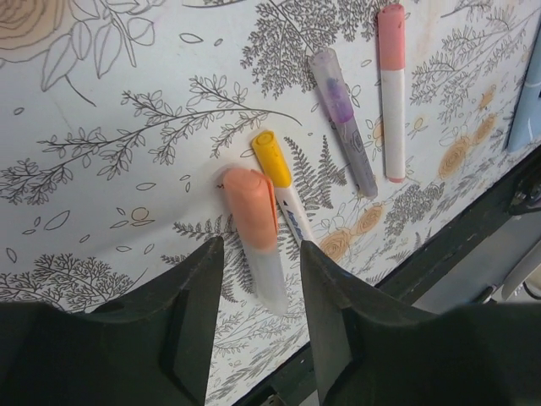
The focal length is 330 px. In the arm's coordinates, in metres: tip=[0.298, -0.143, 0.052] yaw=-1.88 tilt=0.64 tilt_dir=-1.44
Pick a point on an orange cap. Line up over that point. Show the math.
Orange cap: at (248, 189)
Where the gripper would land: (234, 218)
Gap right in the picture ≈ 0.005 m
Gap up in the picture ≈ 0.020 m
Picture right, in the arm's axes = (cos(yaw), sin(yaw)) = (cos(-1.88), sin(-1.88)) = (-0.304, -0.953)
Picture up, in the arm's axes = (-sin(yaw), cos(yaw)) = (0.953, -0.304)
Move = gap right × picture right + gap up × picture up = 0.005 × (-0.304, -0.953) + 0.020 × (0.953, -0.304) = (0.018, -0.011) m
Target = tip + move = (0.298, -0.143) + (0.018, -0.011) = (0.316, -0.154) m
Length of the move = √(0.018² + (-0.011)²) = 0.021 m
Lined up before the move (within 0.02 m)? 0.021 ≥ 0.02, so no
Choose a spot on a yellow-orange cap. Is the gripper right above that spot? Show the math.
Yellow-orange cap: at (265, 145)
Where the gripper would land: (234, 218)
Gap right in the picture ≈ 0.021 m
Gap up in the picture ≈ 0.033 m
Picture right, in the arm's axes = (cos(yaw), sin(yaw)) = (cos(-1.88), sin(-1.88)) = (-0.304, -0.953)
Picture up, in the arm's axes = (-sin(yaw), cos(yaw)) = (0.953, -0.304)
Move = gap right × picture right + gap up × picture up = 0.021 × (-0.304, -0.953) + 0.033 × (0.953, -0.304) = (0.025, -0.030) m
Target = tip + move = (0.298, -0.143) + (0.025, -0.030) = (0.323, -0.173) m
Length of the move = √(0.025² + (-0.030)²) = 0.039 m
Lined up (within 0.02 m)? 0.039 ≥ 0.02, so no
